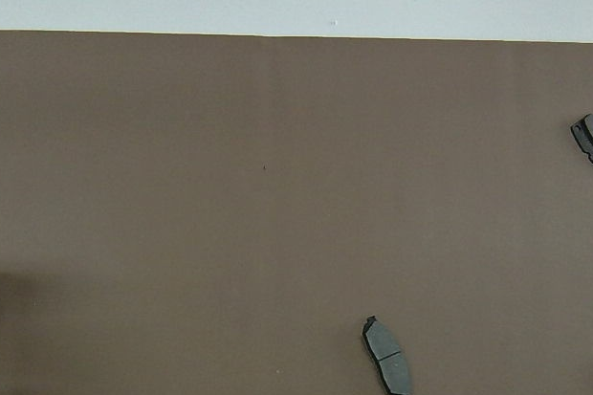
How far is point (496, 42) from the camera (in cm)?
93.2
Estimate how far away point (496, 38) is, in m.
0.94
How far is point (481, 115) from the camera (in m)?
0.92
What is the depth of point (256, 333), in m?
0.87
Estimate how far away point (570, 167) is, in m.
0.90
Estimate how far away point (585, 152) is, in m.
0.90
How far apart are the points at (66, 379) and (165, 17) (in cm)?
52.6
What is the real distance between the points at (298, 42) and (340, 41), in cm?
6.0
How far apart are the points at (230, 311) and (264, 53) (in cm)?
37.0
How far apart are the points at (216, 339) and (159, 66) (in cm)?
39.4
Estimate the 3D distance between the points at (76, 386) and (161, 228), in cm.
23.8
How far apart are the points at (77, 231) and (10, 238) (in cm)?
9.1
